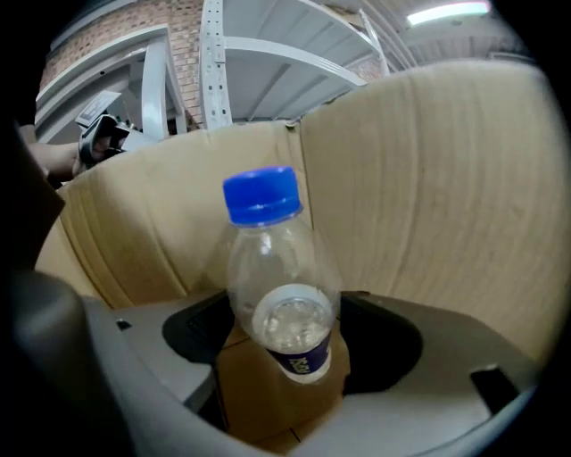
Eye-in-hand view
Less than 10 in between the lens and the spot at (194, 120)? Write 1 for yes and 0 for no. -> 0
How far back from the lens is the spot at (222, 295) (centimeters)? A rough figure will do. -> Roughly 7 cm.
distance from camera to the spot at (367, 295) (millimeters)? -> Approximately 61 mm.
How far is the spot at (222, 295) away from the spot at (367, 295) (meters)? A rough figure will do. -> 0.08 m
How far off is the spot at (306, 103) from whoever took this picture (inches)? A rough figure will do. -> 24 in.
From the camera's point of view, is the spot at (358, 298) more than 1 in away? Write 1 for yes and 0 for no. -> 1
